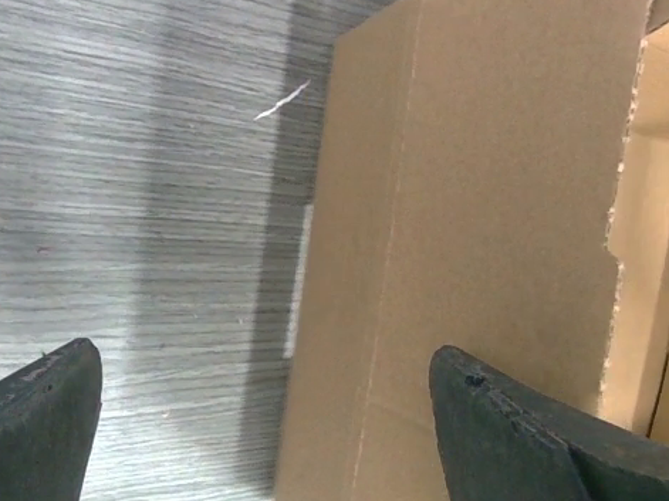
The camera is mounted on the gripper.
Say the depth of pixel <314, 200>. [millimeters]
229 millimeters
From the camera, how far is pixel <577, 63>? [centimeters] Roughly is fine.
14 centimeters
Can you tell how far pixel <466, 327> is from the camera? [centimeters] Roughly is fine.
16 centimeters
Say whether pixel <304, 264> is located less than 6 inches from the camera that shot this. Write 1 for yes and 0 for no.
0
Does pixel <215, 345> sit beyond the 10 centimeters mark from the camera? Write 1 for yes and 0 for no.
1
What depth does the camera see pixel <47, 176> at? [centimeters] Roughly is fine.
18 centimeters
